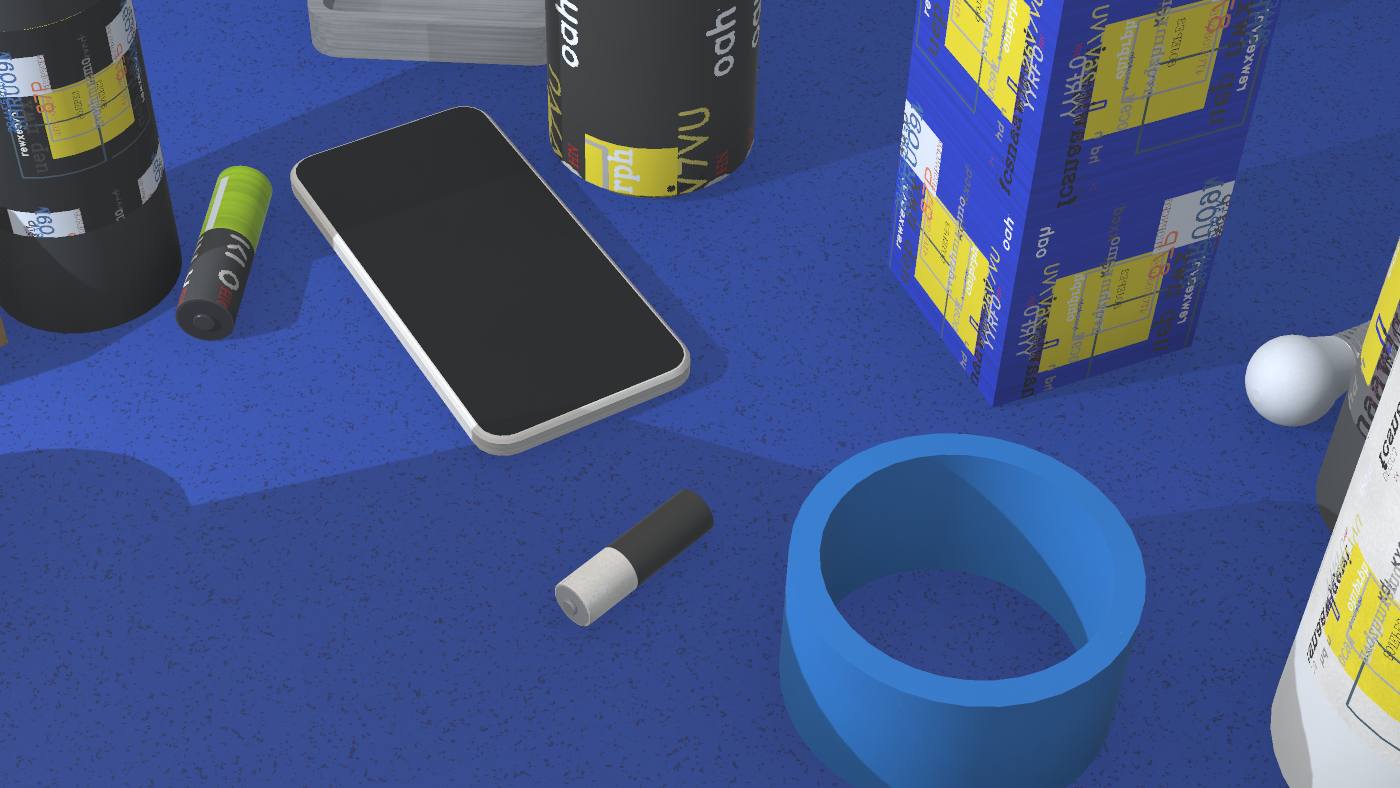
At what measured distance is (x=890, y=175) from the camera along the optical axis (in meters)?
0.73

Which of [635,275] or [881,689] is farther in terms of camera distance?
[635,275]

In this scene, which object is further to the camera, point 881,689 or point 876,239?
point 876,239

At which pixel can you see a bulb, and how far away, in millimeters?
(1302,375), 635 millimeters

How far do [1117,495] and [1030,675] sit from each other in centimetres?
12.2

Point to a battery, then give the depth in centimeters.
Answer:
[634,557], 59.4 centimeters

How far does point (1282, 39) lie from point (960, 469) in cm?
30.3

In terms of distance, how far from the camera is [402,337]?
2.182 ft

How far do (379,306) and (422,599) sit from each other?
0.385 ft

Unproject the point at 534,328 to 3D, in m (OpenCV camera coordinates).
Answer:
(-0.052, -0.020, 0.665)

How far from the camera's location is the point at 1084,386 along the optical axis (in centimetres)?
66.5

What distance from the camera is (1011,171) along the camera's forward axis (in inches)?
23.69

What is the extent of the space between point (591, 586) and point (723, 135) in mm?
189

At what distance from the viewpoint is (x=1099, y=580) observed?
0.56 meters

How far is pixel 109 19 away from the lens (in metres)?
0.61

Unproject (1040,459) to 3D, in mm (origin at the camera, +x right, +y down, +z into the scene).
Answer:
(92, 18, 576)

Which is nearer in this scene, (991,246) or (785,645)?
(785,645)

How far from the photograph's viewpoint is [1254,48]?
0.59m

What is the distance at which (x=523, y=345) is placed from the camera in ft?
2.16
